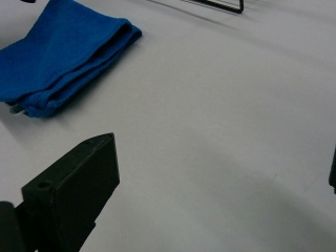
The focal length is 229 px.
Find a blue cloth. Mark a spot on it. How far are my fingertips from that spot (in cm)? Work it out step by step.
Where the fingertips would meet: pixel (220, 139), depth ≈ 11.2 cm
Blue cloth: pixel (59, 51), depth ≈ 24.6 cm
Forward = object depth - fingertip depth = 24.6 - 11.2 = 13.4 cm
Right of the fingertips ≈ -16.4 cm
Down from the fingertips ≈ -8.7 cm
Total distance = sqrt(forward^2 + right^2 + down^2) = sqrt(13.4^2 + (-16.4)^2 + (-8.7)^2) = 22.9 cm
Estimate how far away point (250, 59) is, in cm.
20.8
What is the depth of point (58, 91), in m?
0.211
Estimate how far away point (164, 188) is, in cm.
15.0
